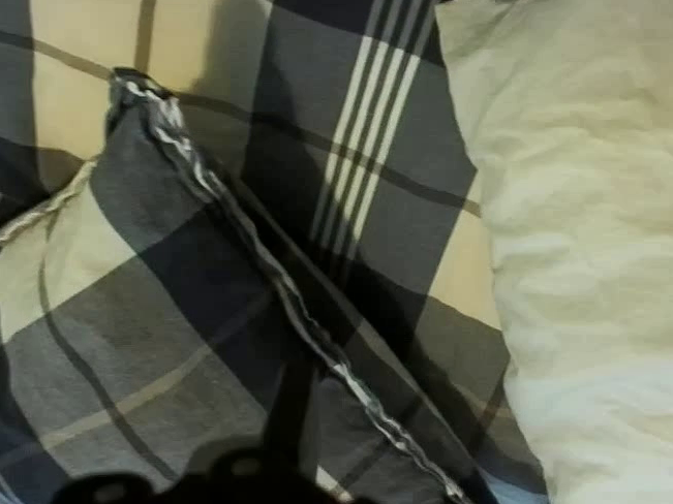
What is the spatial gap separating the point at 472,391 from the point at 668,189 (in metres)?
0.245

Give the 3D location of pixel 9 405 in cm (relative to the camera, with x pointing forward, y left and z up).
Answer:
(55.9, 23.5, -11.1)

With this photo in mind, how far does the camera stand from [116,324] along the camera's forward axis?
0.496 m

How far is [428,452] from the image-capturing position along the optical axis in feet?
1.804

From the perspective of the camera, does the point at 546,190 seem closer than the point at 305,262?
Yes

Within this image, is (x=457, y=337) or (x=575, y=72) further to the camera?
(x=457, y=337)

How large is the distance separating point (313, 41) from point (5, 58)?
0.236 m

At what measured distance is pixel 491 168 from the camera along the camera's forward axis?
1.393 ft

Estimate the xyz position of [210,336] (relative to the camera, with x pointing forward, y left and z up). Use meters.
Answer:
(0.478, 0.078, -0.053)

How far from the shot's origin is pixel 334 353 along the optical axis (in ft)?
1.674

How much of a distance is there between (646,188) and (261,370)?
0.255 meters

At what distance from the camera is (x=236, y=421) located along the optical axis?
0.488m

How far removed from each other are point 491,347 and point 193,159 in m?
0.244

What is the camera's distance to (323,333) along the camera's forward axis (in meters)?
0.508

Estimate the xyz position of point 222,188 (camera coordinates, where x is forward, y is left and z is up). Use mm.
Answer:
(466, 68, 38)

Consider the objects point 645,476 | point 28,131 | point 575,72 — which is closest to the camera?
point 575,72

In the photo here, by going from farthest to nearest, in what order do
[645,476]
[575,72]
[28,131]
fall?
[28,131], [645,476], [575,72]

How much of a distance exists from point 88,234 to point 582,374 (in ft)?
1.056

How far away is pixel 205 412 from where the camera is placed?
19.10 inches

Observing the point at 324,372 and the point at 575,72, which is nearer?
the point at 575,72

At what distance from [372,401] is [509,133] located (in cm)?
21.2

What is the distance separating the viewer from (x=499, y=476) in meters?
0.573

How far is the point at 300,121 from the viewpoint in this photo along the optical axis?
51.6 cm
